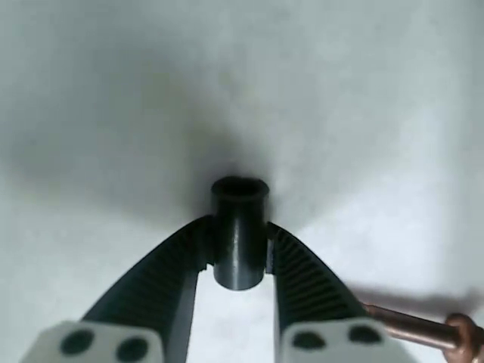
The black sleeve — depth? Use inches. Answer in JSON.
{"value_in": 4.4}
Determine the length of the black sleeve. Use inches. Answer in JSON.
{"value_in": 1.6}
I'm about to grab the black sleeve. How wide is it? Use inches. Answer in JSON.
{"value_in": 0.7}
Where along the depth axis is the bolt, counting from the camera? Use inches. Answer in JSON.
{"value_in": 5.2}
